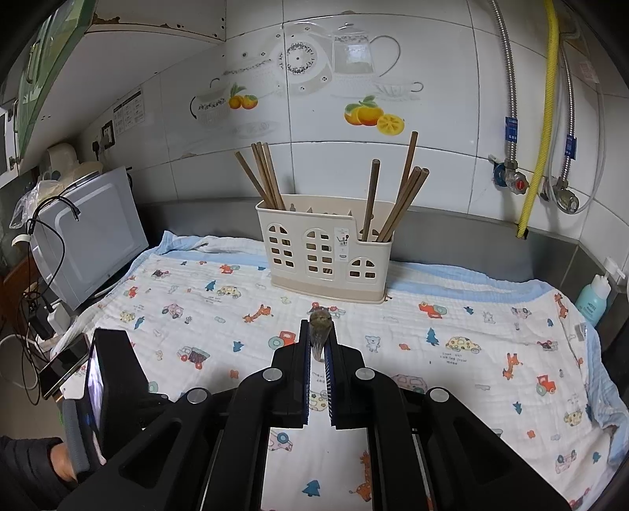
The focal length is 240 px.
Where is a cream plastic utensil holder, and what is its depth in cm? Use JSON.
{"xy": [315, 252], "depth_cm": 33.9}
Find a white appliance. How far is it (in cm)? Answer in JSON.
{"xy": [108, 236], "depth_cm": 42.6}
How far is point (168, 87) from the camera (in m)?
0.367
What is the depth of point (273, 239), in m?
0.358
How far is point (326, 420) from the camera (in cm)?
21.8
